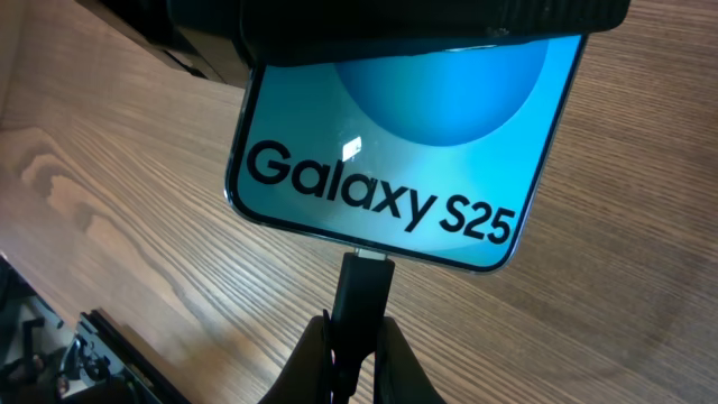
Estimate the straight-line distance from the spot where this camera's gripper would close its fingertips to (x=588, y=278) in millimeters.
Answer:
218

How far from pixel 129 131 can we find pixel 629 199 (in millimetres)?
539

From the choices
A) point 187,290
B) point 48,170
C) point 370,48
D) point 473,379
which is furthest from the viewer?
point 48,170

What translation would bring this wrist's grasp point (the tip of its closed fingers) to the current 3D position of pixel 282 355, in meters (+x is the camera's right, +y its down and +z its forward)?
(-0.071, 0.116, 0.260)

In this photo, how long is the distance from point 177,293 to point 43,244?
1.043ft

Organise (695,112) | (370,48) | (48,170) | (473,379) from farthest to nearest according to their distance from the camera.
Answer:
(48,170)
(473,379)
(695,112)
(370,48)

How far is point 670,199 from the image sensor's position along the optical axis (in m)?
0.226

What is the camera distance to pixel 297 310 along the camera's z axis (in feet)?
1.142

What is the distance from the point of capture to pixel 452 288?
0.931 feet

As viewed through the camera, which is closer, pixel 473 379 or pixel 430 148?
pixel 430 148

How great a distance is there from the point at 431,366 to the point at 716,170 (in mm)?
229

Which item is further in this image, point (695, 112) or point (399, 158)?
point (695, 112)

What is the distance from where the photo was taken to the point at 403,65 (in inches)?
2.93

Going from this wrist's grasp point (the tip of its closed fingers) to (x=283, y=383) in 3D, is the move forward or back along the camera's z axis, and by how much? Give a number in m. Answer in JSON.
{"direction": "back", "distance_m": 0.034}

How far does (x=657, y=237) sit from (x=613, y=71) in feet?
0.369

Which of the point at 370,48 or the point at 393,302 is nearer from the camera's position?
the point at 370,48

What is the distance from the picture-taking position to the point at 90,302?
1.651 ft

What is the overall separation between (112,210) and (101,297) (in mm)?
121

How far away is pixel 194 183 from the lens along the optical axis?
416 mm

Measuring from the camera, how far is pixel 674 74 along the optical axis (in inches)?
8.96

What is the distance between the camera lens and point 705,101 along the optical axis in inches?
8.69

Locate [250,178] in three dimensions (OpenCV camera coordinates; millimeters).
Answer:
(-21, -4, 73)

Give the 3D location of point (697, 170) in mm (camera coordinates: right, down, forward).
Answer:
(209, -19, 221)

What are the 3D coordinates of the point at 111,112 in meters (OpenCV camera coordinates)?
(-0.333, -0.121, 0.493)

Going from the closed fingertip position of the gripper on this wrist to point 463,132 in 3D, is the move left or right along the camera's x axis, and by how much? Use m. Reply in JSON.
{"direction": "right", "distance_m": 0.024}

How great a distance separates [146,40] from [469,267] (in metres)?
0.082

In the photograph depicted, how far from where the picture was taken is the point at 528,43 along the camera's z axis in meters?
0.078
